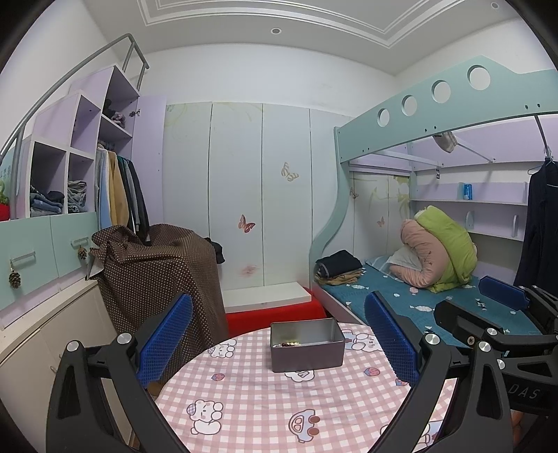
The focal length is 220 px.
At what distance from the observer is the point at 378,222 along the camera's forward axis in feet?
6.223

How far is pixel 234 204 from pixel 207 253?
1.903 feet

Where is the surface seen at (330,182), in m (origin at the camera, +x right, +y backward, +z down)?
(0.417, -1.741, -0.423)

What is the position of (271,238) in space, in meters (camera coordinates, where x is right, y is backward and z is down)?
(-0.071, -1.683, 0.040)

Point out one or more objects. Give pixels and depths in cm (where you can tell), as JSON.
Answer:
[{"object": "pink checked cloth", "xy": [251, 401], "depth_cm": 28.9}, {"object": "teal sheet", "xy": [419, 303], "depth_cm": 107.7}, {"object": "grey metal box", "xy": [307, 345]}, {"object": "white board", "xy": [267, 296], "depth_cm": 150.1}]

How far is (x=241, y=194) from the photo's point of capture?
158.7 cm

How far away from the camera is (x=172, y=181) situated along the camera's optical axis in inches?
56.71

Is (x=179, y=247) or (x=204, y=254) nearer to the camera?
(x=179, y=247)

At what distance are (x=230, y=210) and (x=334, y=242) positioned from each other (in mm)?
894

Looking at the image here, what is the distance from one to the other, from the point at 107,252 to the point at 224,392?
0.827m

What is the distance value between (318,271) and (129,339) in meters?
1.622

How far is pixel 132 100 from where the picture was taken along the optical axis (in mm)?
1157

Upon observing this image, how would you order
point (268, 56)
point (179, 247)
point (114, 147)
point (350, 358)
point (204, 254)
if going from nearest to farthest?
point (350, 358)
point (179, 247)
point (204, 254)
point (114, 147)
point (268, 56)

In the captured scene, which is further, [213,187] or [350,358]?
[213,187]

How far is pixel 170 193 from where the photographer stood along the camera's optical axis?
1.446 metres

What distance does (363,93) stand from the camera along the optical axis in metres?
1.755

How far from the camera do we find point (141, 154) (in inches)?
50.05

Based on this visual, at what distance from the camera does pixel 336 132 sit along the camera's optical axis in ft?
5.491
